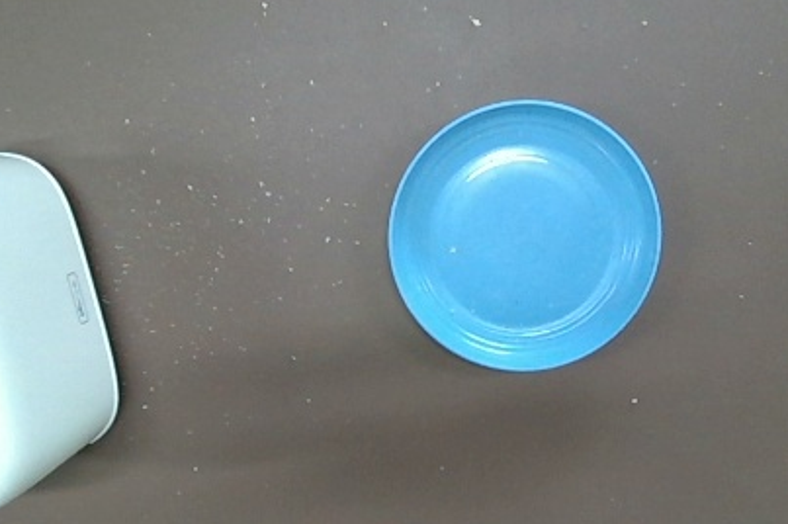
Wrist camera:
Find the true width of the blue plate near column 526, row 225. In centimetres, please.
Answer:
Approx. 19.6 cm.
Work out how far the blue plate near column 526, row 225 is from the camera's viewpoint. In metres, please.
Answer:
Approx. 0.564 m.
